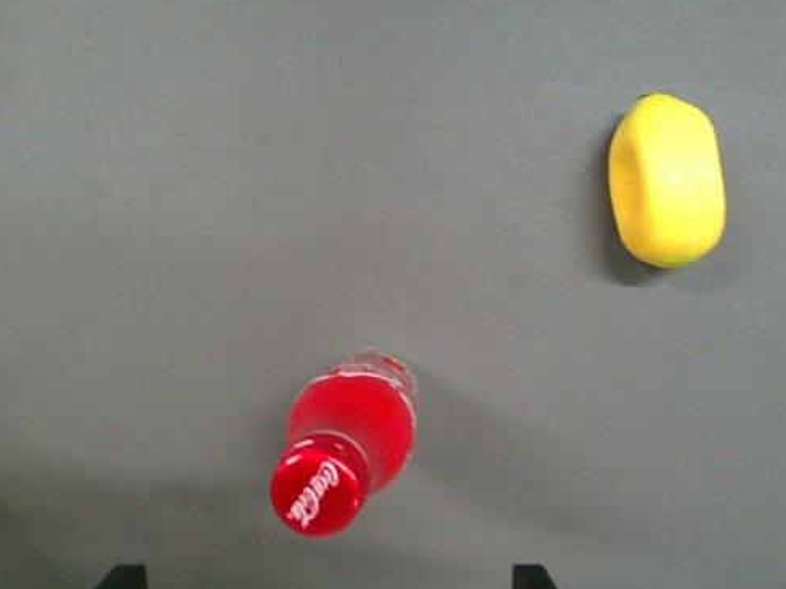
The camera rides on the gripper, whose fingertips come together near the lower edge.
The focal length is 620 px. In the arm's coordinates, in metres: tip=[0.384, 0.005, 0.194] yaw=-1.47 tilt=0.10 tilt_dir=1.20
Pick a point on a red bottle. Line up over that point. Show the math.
Red bottle: at (352, 416)
Where the gripper would land: (379, 426)
Offset right in the image ≈ 0.001 m
Offset up in the image ≈ 0.031 m
Image right, in the arm's axes = (cos(yaw), sin(yaw)) = (cos(-1.47), sin(-1.47)) = (0.101, -0.995)
Image up, in the arm's axes = (-sin(yaw), cos(yaw)) = (0.995, 0.101)
Move = offset right × image right + offset up × image up = 0.001 × (0.101, -0.995) + 0.031 × (0.995, 0.101) = (0.031, 0.002) m
Target = tip + move = (0.384, 0.005) + (0.031, 0.002) = (0.415, 0.007) m
Length of the move = √(0.031² + 0.002²) = 0.031 m
Lined up already (within 0.02 m)? 0.031 ≥ 0.02, so no
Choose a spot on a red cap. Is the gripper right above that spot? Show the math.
Red cap: at (316, 480)
Where the gripper would land: (379, 426)
Offset right in the image ≈ -0.004 m
Offset up in the image ≈ 0.020 m, ignoring height (the point only appears below the landing spot because of the viewpoint)
Image right, in the arm's axes = (cos(yaw), sin(yaw)) = (cos(-1.47), sin(-1.47)) = (0.101, -0.995)
Image up, in the arm's axes = (-sin(yaw), cos(yaw)) = (0.995, 0.101)
Move = offset right × image right + offset up × image up = -0.004 × (0.101, -0.995) + 0.020 × (0.995, 0.101) = (0.019, 0.006) m
Target = tip + move = (0.384, 0.005) + (0.019, 0.006) = (0.403, 0.011) m
Length of the move = √(0.019² + 0.006²) = 0.01992 m
Lined up (within 0.02 m)? 0.01992 < 0.02, so yes
